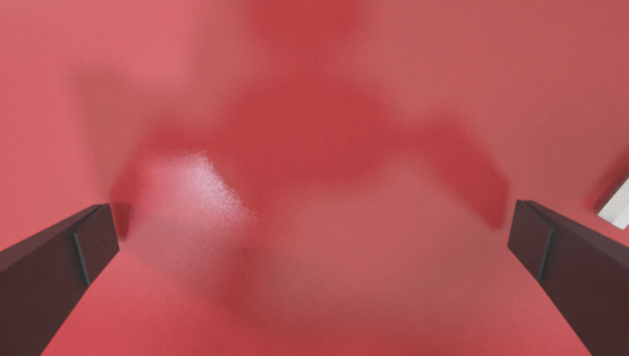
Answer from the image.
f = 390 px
- Check: pixel (504, 13) lies to the left of the end effector? Write 1 for yes and 0 for no.
- 0
- Do the fingers need to come up or go down in the wrist cam's view to aim at pixel (596, 15)?
- The gripper, to aim squarely at pixel (596, 15), must move in the image up.
- How far does the hand have to reach forward to get level with pixel (596, 15)?
- Looking down the gripper's axis, the fingertips are behind pixel (596, 15) by 0.2 inches.
- Vertical offset of pixel (596, 7) w.r.t. gripper axis, end-effector frame.
- Looking through the wrist camera, the vertical separation between the gripper's forward line and pixel (596, 7) is 2.1 inches up.
- left or right of the gripper, pixel (596, 7)?
- The side of the gripper that pixel (596, 7) is on is the right.
